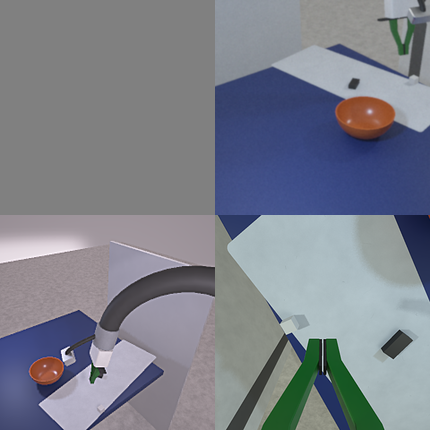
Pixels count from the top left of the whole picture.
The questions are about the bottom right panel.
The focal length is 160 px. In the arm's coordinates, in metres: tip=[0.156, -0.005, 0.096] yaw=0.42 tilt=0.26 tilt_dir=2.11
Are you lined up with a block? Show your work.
Block: at (289, 325)
Spot straight below the gripper: (324, 309)
Offset right in the image ≈ -0.052 m
Offset up in the image ≈ -0.019 m
Image right, in the arm's axes = (cos(yaw), sin(yaw)) = (cos(0.42), sin(0.42)) = (0.913, 0.408)
Image up, in the arm's axes = (-sin(yaw), cos(yaw)) = (-0.408, 0.913)
Move = offset right * image right + offset up * image up = -0.052 * (0.913, 0.408) + (-0.019) * (-0.408, 0.913) = (-0.040, -0.039) m
Goal = tip + move = (0.156, -0.005) + (-0.040, -0.039) = (0.116, -0.044) m
Distance to move = sqrt((-0.040)^2 + (-0.039)^2) = 0.056 m
Lined up (within 0.02 m)? 0.056 >= 0.02, so no
